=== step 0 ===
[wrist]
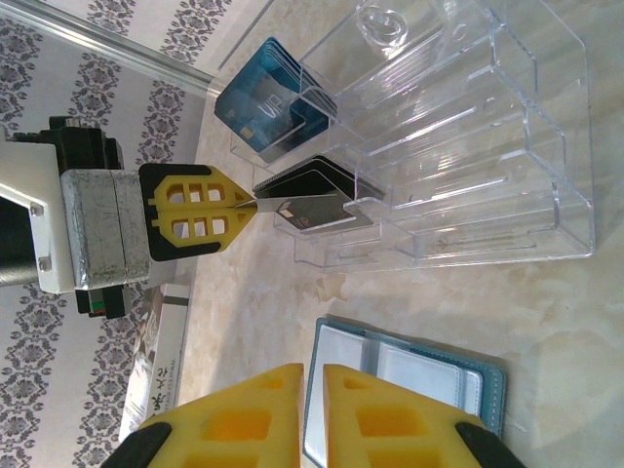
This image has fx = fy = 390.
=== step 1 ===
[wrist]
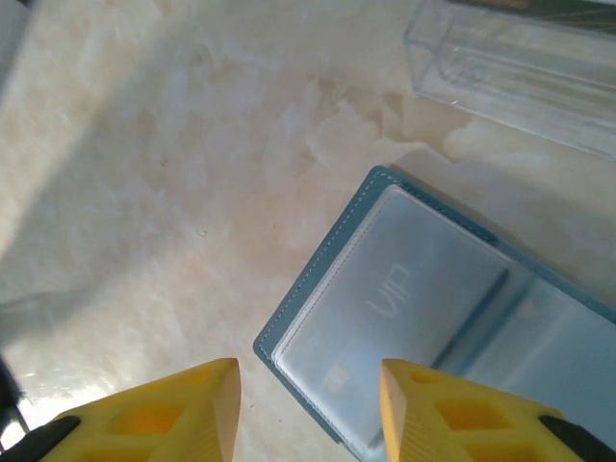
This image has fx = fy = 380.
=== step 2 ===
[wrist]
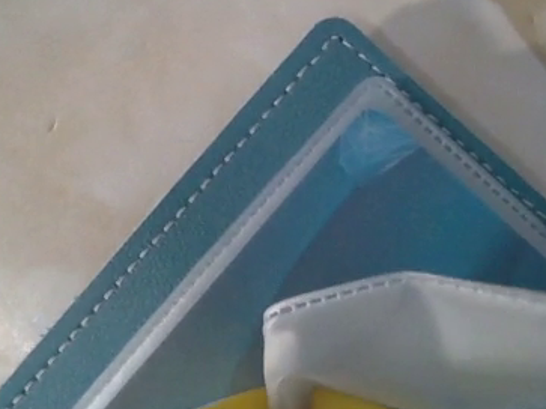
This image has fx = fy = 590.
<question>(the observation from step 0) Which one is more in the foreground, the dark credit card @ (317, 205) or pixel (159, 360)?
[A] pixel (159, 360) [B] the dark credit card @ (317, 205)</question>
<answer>B</answer>
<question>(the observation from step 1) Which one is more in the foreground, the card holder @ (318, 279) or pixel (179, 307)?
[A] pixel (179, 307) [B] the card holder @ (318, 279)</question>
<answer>B</answer>
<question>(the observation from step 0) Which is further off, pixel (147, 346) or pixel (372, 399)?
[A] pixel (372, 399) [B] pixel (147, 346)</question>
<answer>B</answer>
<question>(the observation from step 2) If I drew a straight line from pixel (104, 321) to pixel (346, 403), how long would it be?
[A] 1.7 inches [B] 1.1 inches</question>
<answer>A</answer>
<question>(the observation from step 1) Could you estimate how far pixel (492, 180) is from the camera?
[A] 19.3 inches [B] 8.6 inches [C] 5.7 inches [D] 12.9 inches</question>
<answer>C</answer>
